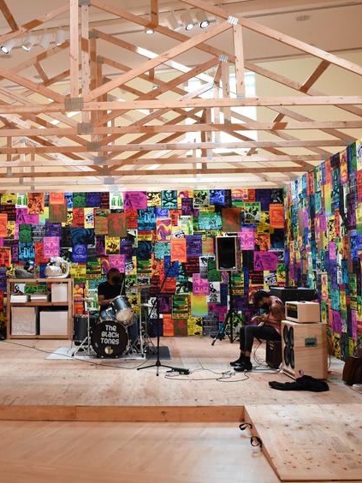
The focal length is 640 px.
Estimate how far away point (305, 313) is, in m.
7.238
